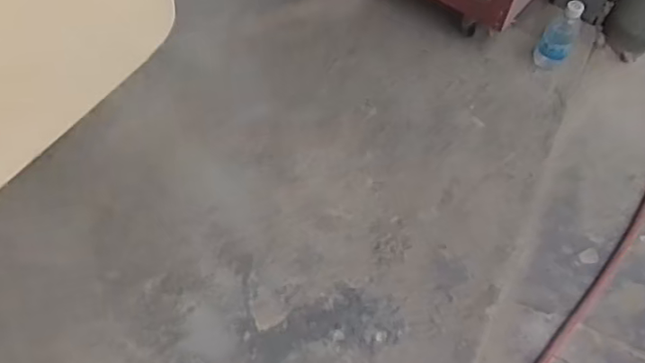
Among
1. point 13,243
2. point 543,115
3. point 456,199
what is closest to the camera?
point 13,243

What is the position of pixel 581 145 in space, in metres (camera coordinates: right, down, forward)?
(0.518, -0.074, 1.191)

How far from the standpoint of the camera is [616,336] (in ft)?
3.24

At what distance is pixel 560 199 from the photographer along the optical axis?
1.10 metres

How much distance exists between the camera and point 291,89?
1176 millimetres

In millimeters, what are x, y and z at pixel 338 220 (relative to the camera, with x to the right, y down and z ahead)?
(28, 68, 1038)

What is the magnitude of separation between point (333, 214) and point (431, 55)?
1.517 ft

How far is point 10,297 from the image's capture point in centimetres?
91.2

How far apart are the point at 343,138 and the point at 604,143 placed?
527 mm

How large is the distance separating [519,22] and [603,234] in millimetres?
519

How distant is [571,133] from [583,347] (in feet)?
1.44

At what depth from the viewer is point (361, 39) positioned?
51.26 inches

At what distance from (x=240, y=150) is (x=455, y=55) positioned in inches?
20.44

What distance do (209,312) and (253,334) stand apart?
79mm

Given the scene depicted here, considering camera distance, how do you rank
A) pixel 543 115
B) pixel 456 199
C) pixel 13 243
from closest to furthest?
pixel 13 243
pixel 456 199
pixel 543 115

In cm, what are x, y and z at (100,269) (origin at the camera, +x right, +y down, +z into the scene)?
(-36.4, 14.3, 95.9)

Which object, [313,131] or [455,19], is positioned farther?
[455,19]

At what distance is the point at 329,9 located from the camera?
1310mm

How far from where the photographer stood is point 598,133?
1.20 m

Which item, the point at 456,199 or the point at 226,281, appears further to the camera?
the point at 456,199

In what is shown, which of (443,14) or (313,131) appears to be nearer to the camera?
(313,131)

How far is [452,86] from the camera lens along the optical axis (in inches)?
48.35

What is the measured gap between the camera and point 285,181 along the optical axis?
1.08 m
